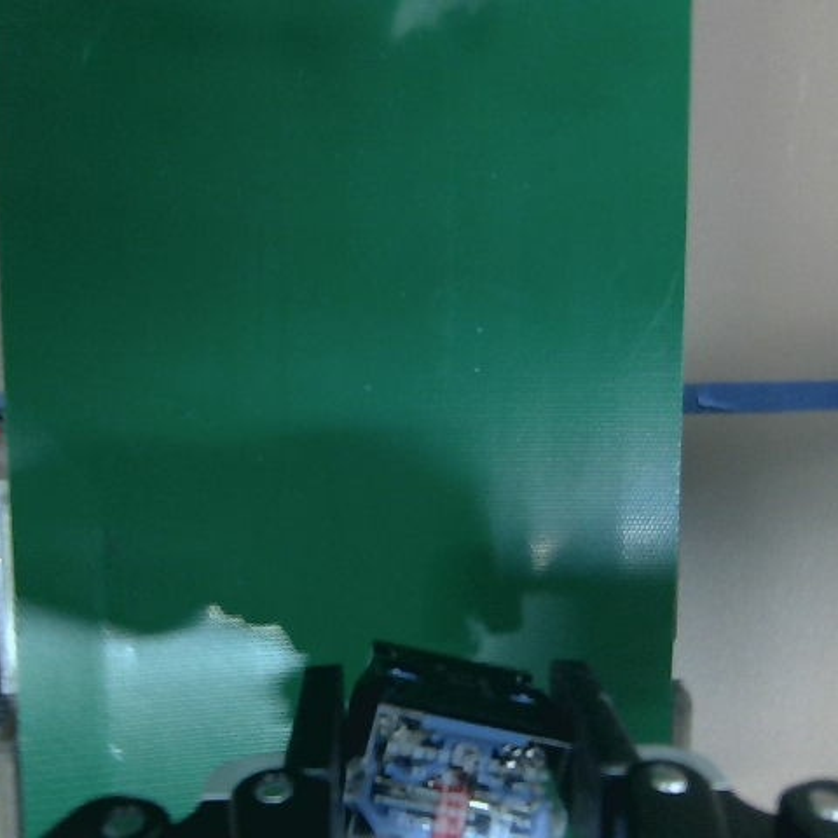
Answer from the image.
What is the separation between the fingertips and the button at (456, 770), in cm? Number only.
2.3
